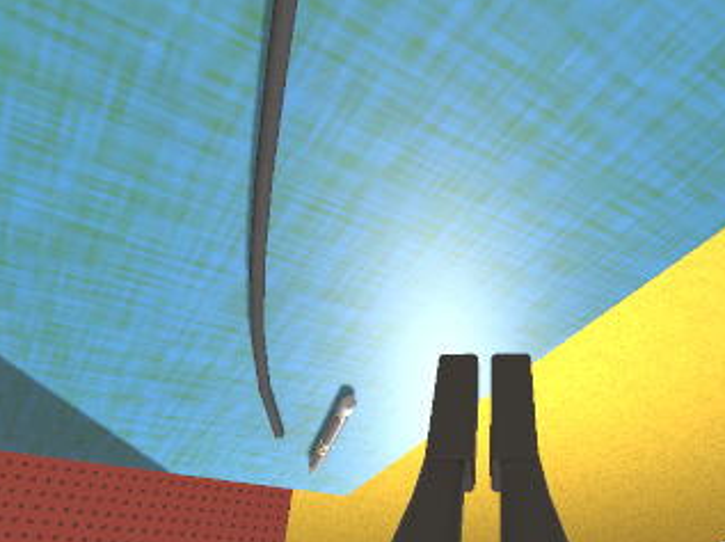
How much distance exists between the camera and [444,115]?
0.643 feet

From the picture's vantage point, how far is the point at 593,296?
27.5 centimetres

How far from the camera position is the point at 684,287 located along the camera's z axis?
5.436 ft

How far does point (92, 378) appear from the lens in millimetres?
364

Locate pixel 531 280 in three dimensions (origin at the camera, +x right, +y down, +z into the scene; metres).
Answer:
(0.085, 0.004, 0.268)

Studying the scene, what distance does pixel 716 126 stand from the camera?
0.608ft

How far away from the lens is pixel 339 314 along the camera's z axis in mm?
301

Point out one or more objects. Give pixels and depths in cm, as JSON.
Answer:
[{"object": "pen", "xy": [332, 431], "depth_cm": 39.3}]

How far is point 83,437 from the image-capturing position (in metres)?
0.429

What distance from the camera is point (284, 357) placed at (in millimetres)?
338
